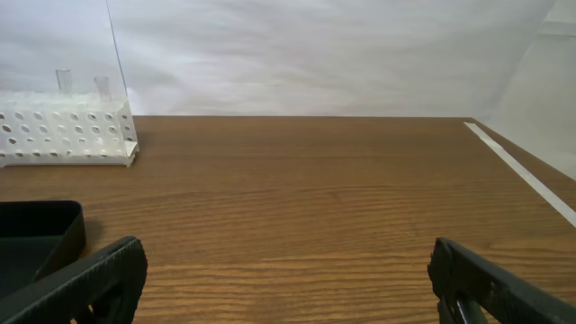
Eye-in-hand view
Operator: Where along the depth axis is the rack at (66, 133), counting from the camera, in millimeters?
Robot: That's 400 millimeters.
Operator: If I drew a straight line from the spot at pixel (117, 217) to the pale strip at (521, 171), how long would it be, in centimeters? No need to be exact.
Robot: Around 63 centimeters.
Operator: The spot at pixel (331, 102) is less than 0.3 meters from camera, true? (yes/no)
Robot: no
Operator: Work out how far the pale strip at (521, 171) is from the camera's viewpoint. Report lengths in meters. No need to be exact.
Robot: I'd estimate 0.51 meters.
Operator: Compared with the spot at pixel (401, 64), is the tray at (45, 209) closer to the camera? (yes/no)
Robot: yes
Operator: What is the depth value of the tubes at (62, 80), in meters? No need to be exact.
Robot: About 0.53 meters from the camera.
